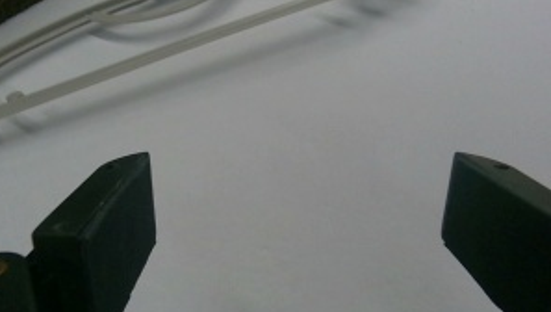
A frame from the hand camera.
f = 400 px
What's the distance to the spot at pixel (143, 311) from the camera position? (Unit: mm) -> 188 millimetres
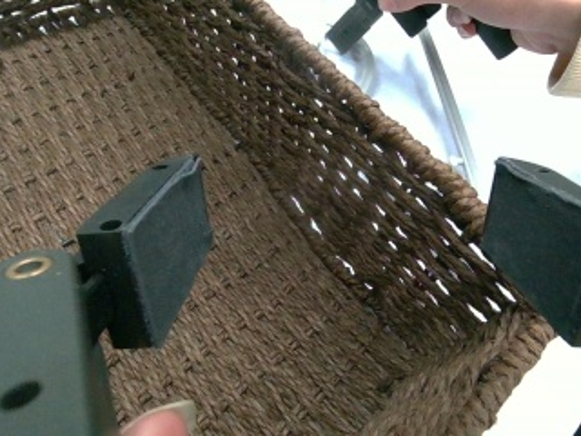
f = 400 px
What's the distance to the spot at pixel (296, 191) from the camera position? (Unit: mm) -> 245 millimetres
